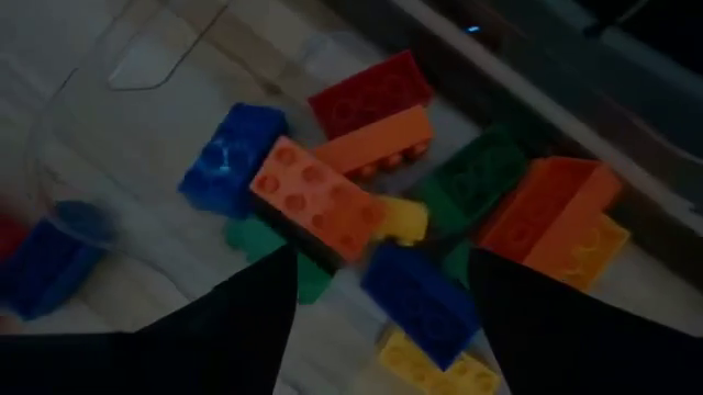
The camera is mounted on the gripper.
Question: How far is the small blue block at pixel [213, 187] displaced sideways from the gripper fingers (cm)? Roughly is fine.
Answer: Left by 8 centimeters.

Question: How far is the blue brick at pixel [45, 272] displaced sideways from the gripper fingers (cm)? Roughly is fine.
Answer: Left by 20 centimeters.

Question: How far is the orange studded brick at pixel [538, 225] displaced sideways from the gripper fingers (cm)? Roughly is fine.
Answer: Right by 8 centimeters.

Question: Quick check: fingertips to the orange studded brick at pixel [538, 225], along the approach axis, how far (cm)? Roughly is fine.
Answer: Around 7 centimeters.

Question: What's the remaining forward stroke to the small blue block at pixel [213, 187] (cm)? Roughly is fine.
Answer: Around 8 centimeters.

Question: Along the gripper's pointing direction, would the blue brick at pixel [45, 272] lie beyond a 14 centimeters advance?
Answer: Nope.

